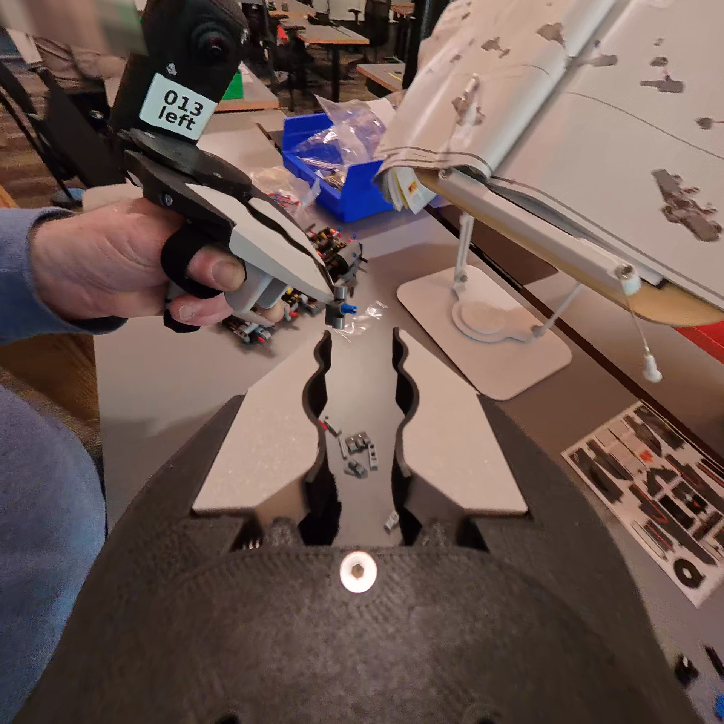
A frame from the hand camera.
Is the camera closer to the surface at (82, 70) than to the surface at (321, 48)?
Yes
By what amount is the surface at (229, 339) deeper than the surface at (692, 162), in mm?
~157 mm
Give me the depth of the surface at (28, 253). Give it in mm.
~207 mm
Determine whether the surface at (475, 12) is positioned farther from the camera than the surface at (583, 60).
Yes
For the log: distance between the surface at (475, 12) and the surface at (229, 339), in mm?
~477 mm
